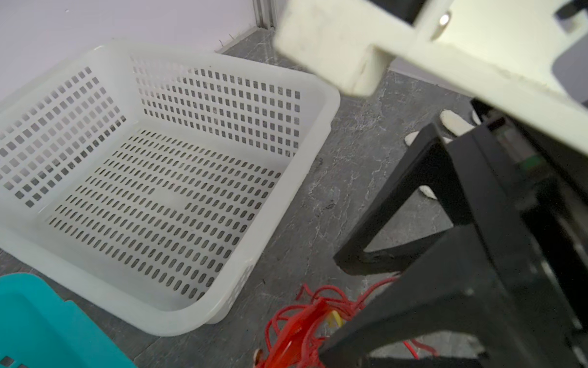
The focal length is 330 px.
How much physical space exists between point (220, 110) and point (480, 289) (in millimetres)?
378

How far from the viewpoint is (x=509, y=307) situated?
0.239ft

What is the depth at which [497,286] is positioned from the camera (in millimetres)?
73

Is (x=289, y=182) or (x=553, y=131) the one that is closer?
(x=553, y=131)

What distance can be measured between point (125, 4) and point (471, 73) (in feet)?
1.830

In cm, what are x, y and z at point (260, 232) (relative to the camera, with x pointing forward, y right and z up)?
(22.6, -2.3, -3.2)

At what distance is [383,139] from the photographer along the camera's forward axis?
42.7 cm

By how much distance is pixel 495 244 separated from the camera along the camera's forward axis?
0.079m

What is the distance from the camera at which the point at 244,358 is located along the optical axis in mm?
272

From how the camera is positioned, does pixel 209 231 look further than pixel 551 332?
Yes

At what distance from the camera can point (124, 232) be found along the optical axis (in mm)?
362

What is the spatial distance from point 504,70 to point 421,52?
24mm

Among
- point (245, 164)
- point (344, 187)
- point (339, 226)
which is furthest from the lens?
point (245, 164)

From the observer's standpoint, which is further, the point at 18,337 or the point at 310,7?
the point at 18,337

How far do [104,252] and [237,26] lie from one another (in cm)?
49.6

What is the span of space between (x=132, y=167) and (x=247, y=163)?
0.153 metres

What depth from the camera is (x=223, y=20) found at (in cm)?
64.0

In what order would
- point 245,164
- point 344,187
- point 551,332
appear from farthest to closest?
point 245,164, point 344,187, point 551,332

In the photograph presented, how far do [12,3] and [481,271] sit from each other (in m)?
0.544

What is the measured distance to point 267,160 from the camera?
407 millimetres

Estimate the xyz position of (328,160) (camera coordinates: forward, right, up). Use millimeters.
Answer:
(413, 43, 26)

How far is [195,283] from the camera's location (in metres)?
0.313

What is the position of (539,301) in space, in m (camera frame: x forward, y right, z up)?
(0.071, 0.054, -0.024)
